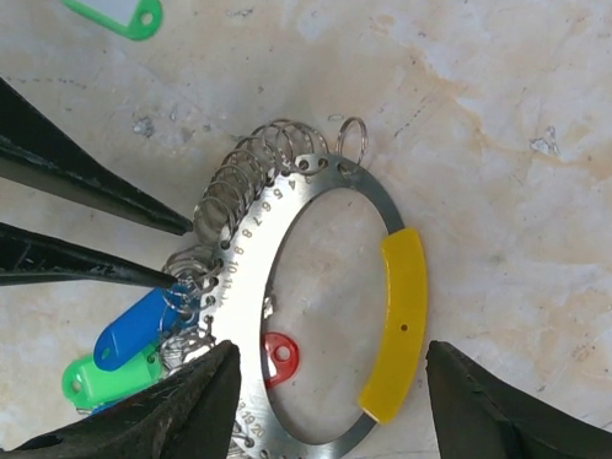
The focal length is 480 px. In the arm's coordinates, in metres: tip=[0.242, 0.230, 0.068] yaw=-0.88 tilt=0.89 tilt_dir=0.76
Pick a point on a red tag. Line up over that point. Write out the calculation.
Red tag: pixel (282, 349)
Where the gripper would land: (348, 333)
Gap right in the image ≈ -0.028 m
Gap up in the image ≈ -0.007 m
Image right, in the arm's axes = (cos(yaw), sin(yaw)) = (cos(-0.88), sin(-0.88)) = (0.637, -0.771)
Image up, in the arm's axes = (-sin(yaw), cos(yaw)) = (0.771, 0.637)
Move = gap right × image right + gap up × image up = -0.028 × (0.637, -0.771) + (-0.007) × (0.771, 0.637) = (-0.023, 0.017) m
Target = tip + move = (0.242, 0.230) + (-0.023, 0.017) = (0.219, 0.247) m
Distance to move = √((-0.023)² + 0.017²) = 0.029 m
Lined up already (within 0.02 m)? 0.029 ≥ 0.02, so no
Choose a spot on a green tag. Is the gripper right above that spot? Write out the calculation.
Green tag: pixel (91, 388)
Where the gripper would land: (348, 333)
Gap right in the image ≈ -0.113 m
Gap up in the image ≈ -0.026 m
Image right, in the arm's axes = (cos(yaw), sin(yaw)) = (cos(-0.88), sin(-0.88)) = (0.637, -0.771)
Image up, in the arm's axes = (-sin(yaw), cos(yaw)) = (0.771, 0.637)
Move = gap right × image right + gap up × image up = -0.113 × (0.637, -0.771) + (-0.026) × (0.771, 0.637) = (-0.092, 0.071) m
Target = tip + move = (0.242, 0.230) + (-0.092, 0.071) = (0.150, 0.301) m
Distance to move = √((-0.092)² + 0.071²) = 0.116 m
Lined up (within 0.02 m)? 0.116 ≥ 0.02, so no
